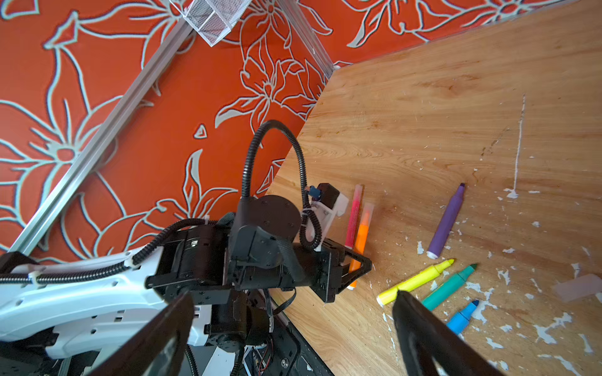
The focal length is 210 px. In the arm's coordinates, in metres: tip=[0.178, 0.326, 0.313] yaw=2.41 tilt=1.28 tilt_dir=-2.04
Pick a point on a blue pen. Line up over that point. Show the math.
Blue pen: at (458, 323)
Going straight down, the gripper lands at: (453, 355)
Gap right in the picture ≈ 0.021 m
Gap up in the picture ≈ 0.029 m
Picture right, in the arm's axes = (cos(yaw), sin(yaw)) = (cos(2.41), sin(2.41)) = (-0.744, 0.668)
Picture up, in the arm's axes = (-sin(yaw), cos(yaw)) = (-0.668, -0.744)
Move = gap right · picture right + gap up · picture up = 0.021 · (-0.744, 0.668) + 0.029 · (-0.668, -0.744) = (-0.035, -0.008) m
Goal = tip + move = (0.178, 0.326) + (-0.035, -0.008) = (0.143, 0.318) m
Length of the move = √((-0.035)² + (-0.008)²) = 0.036 m
Already lined up (within 0.02 m)? 0.036 ≥ 0.02, so no
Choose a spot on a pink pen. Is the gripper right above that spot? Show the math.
Pink pen: at (354, 221)
Going straight down, the gripper lands at: (453, 355)
Gap right in the picture ≈ -0.085 m
Gap up in the picture ≈ 0.207 m
Picture right, in the arm's axes = (cos(yaw), sin(yaw)) = (cos(2.41), sin(2.41)) = (-0.744, 0.668)
Picture up, in the arm's axes = (-sin(yaw), cos(yaw)) = (-0.668, -0.744)
Move = gap right · picture right + gap up · picture up = -0.085 · (-0.744, 0.668) + 0.207 · (-0.668, -0.744) = (-0.075, -0.211) m
Goal = tip + move = (0.178, 0.326) + (-0.075, -0.211) = (0.103, 0.115) m
Length of the move = √((-0.075)² + (-0.211)²) = 0.224 m
Lined up (within 0.02 m)? 0.224 ≥ 0.02, so no
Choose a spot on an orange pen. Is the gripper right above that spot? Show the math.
Orange pen: at (368, 208)
Going straight down, the gripper lands at: (453, 355)
Gap right in the picture ≈ -0.052 m
Gap up in the picture ≈ 0.227 m
Picture right, in the arm's axes = (cos(yaw), sin(yaw)) = (cos(2.41), sin(2.41)) = (-0.744, 0.668)
Picture up, in the arm's axes = (-sin(yaw), cos(yaw)) = (-0.668, -0.744)
Move = gap right · picture right + gap up · picture up = -0.052 · (-0.744, 0.668) + 0.227 · (-0.668, -0.744) = (-0.113, -0.204) m
Goal = tip + move = (0.178, 0.326) + (-0.113, -0.204) = (0.065, 0.122) m
Length of the move = √((-0.113)² + (-0.204)²) = 0.233 m
Lined up (within 0.02 m)? 0.233 ≥ 0.02, so no
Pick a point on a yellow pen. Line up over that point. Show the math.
Yellow pen: at (433, 270)
Going straight down, the gripper lands at: (453, 355)
Gap right in the picture ≈ 0.018 m (as if seen from straight overhead; perspective puts the point's pixel left of the landing spot)
Gap up in the picture ≈ 0.090 m
Picture right, in the arm's axes = (cos(yaw), sin(yaw)) = (cos(2.41), sin(2.41)) = (-0.744, 0.668)
Picture up, in the arm's axes = (-sin(yaw), cos(yaw)) = (-0.668, -0.744)
Move = gap right · picture right + gap up · picture up = 0.018 · (-0.744, 0.668) + 0.090 · (-0.668, -0.744) = (-0.074, -0.055) m
Goal = tip + move = (0.178, 0.326) + (-0.074, -0.055) = (0.104, 0.271) m
Length of the move = √((-0.074)² + (-0.055)²) = 0.092 m
Already lined up (within 0.02 m)? 0.092 ≥ 0.02, so no
